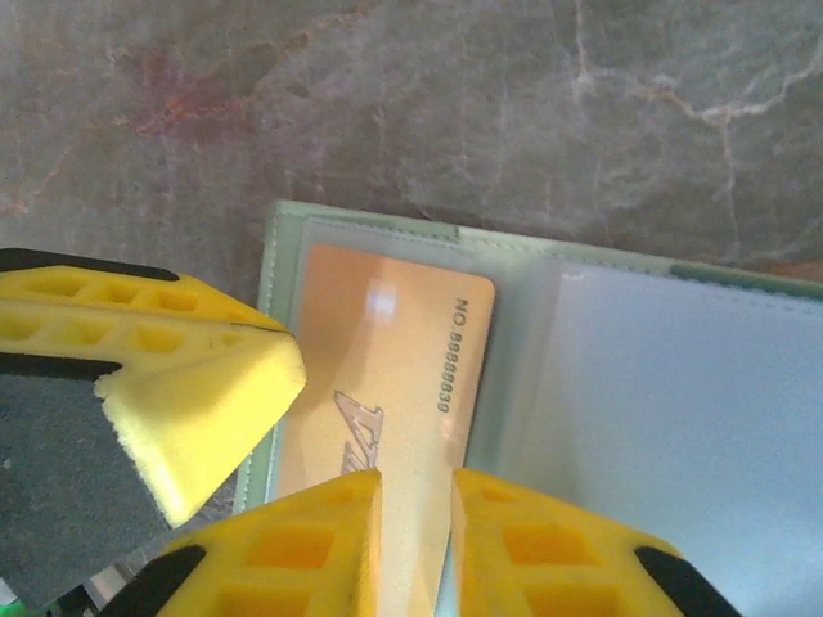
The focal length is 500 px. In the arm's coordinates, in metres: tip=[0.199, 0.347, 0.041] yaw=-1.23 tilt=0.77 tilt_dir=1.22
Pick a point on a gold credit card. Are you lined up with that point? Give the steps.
Gold credit card: at (386, 373)
Spot straight below the gripper: (467, 469)
Gap right in the image: about -0.022 m
Gap up in the image: about 0.019 m
Image right, in the arm's axes = (cos(yaw), sin(yaw)) = (cos(-1.23), sin(-1.23)) = (0.334, -0.942)
Image up, in the arm's axes = (-sin(yaw), cos(yaw)) = (0.942, 0.334)
Move = gap right * image right + gap up * image up = -0.022 * (0.334, -0.942) + 0.019 * (0.942, 0.334) = (0.011, 0.027) m
New position = tip + move = (0.199, 0.347) + (0.011, 0.027) = (0.210, 0.374) m
Distance to move = sqrt(0.011^2 + 0.027^2) = 0.029 m
Lined up (within 0.02 m)? 0.029 >= 0.02, so no
